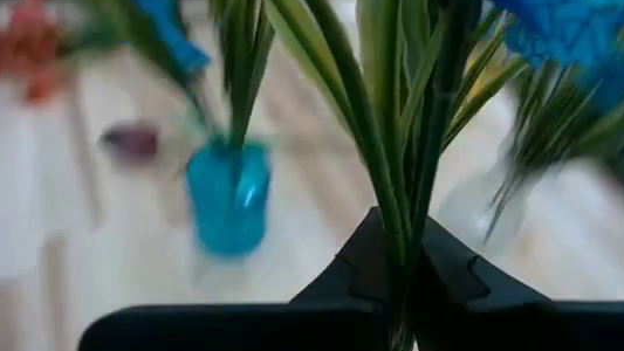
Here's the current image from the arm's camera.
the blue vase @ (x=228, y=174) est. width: 5.5 centimeters
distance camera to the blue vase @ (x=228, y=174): 27.6 centimeters
